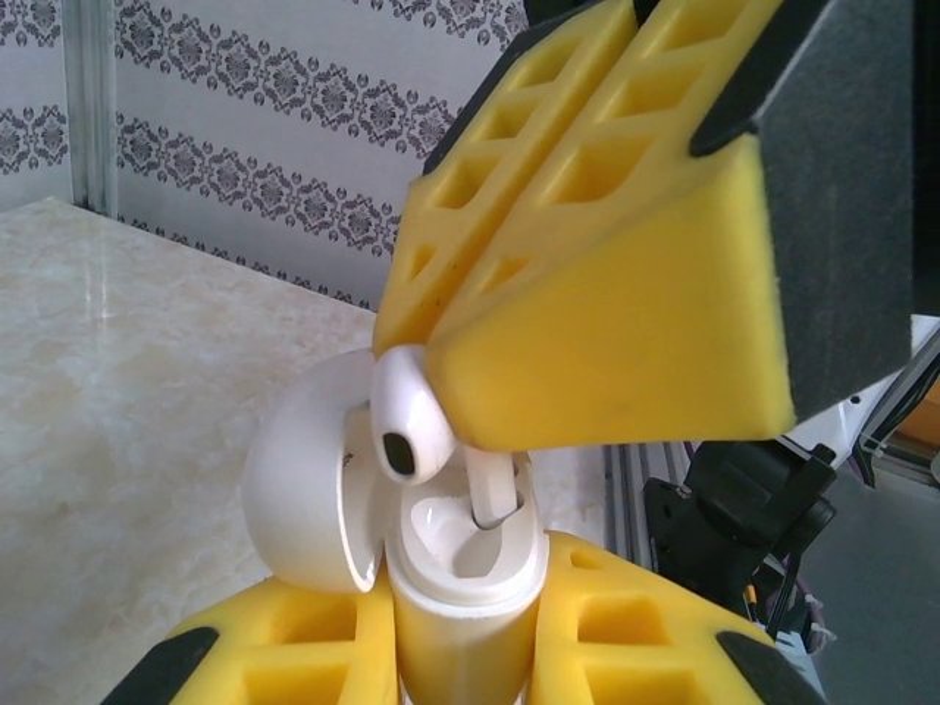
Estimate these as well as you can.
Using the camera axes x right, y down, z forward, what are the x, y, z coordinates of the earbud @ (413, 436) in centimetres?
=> [-0.5, 0.9, 6.4]
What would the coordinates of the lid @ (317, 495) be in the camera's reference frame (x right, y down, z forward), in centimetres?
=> [-1.6, 1.5, 6.3]
